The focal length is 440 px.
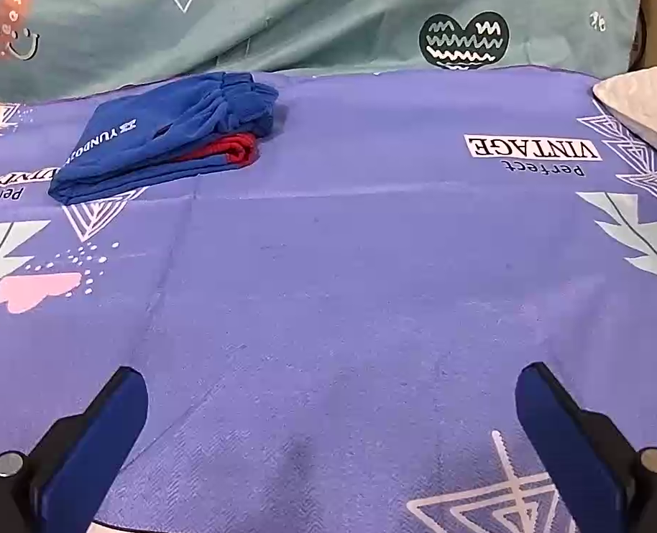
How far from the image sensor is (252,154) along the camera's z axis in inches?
16.42

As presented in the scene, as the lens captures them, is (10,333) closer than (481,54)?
Yes

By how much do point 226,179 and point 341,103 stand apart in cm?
18.3

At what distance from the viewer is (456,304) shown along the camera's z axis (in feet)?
0.888

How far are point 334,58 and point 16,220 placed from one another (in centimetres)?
46.5

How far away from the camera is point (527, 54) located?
59.5 cm

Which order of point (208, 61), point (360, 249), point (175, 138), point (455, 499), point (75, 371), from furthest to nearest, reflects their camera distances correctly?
point (208, 61) > point (175, 138) > point (360, 249) > point (75, 371) > point (455, 499)

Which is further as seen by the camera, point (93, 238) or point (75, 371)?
point (93, 238)

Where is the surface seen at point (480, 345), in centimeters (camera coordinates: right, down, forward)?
(8.7, 4.6, 24.2)

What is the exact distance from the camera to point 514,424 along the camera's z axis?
19.6cm

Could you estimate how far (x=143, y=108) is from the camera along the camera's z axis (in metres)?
0.429

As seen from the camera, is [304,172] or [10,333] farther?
[304,172]

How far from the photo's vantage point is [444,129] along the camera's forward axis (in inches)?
17.98

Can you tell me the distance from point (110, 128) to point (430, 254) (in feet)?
1.148

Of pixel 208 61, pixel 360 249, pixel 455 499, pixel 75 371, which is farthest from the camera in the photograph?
pixel 208 61

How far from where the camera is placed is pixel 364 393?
22.0 cm

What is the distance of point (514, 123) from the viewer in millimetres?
474

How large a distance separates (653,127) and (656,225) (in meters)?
0.167

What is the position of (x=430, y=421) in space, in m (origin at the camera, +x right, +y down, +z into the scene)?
(0.049, 0.076, 0.202)

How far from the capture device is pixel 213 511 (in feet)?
0.549

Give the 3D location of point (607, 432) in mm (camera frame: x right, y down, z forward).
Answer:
(56, 35, 73)

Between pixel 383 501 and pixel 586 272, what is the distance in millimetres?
229

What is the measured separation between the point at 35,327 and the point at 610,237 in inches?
18.27
